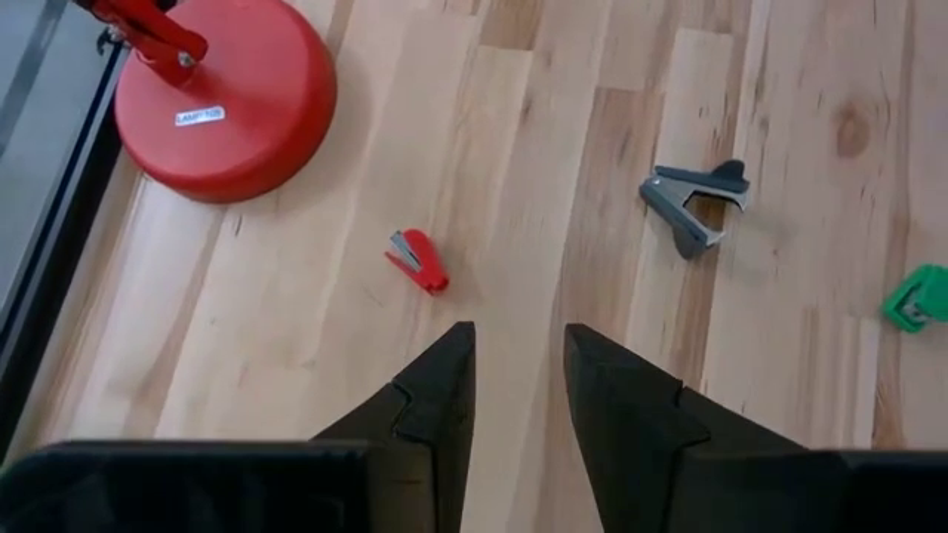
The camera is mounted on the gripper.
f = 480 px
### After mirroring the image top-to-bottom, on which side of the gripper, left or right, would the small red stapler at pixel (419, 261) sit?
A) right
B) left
B

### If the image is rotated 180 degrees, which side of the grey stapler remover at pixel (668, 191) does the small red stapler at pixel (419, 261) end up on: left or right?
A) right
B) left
A

